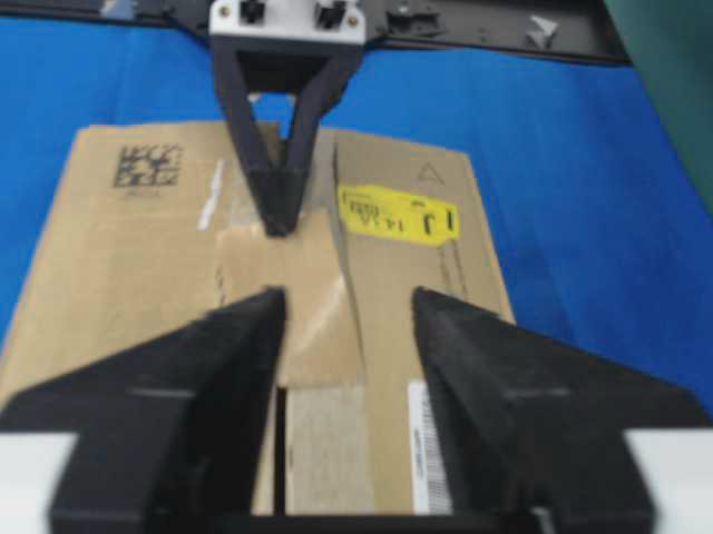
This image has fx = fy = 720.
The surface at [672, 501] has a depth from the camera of 7.9cm.
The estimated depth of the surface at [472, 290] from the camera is 32.8cm.
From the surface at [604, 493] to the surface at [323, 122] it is 52.4cm.
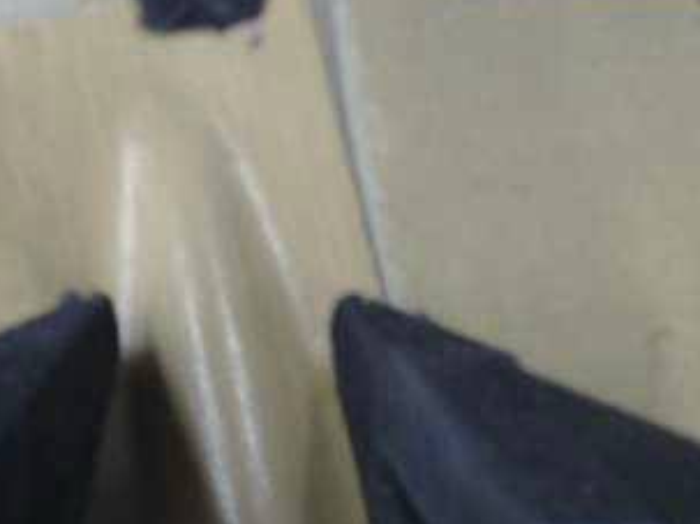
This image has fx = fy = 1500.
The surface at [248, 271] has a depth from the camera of 17.0cm.
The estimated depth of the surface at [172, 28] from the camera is 18.4cm.
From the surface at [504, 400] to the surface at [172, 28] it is 7.8cm.
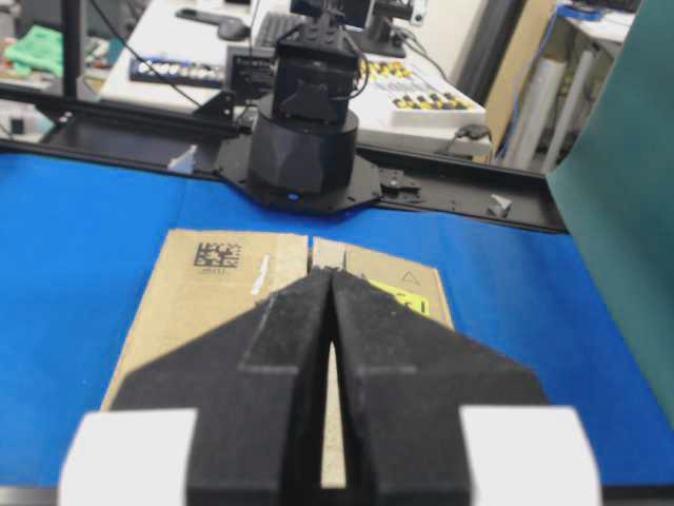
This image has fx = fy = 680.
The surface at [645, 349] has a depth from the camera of 65.3cm.
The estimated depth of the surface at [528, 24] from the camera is 245.4cm.
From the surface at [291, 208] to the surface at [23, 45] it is 206.3cm.
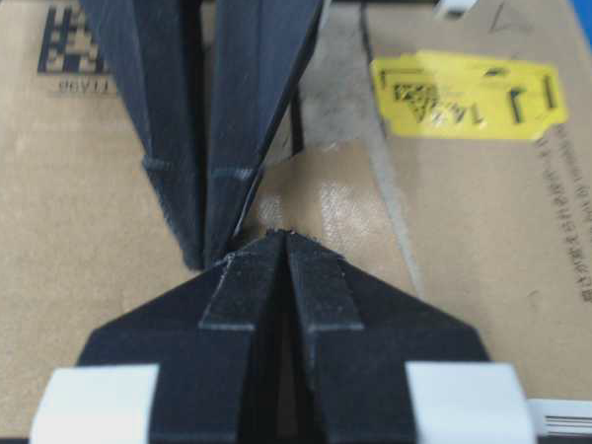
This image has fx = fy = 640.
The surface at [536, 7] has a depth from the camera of 23.4cm.
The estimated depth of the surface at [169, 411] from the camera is 7.9cm.
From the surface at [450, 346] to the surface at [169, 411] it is 4.0cm.
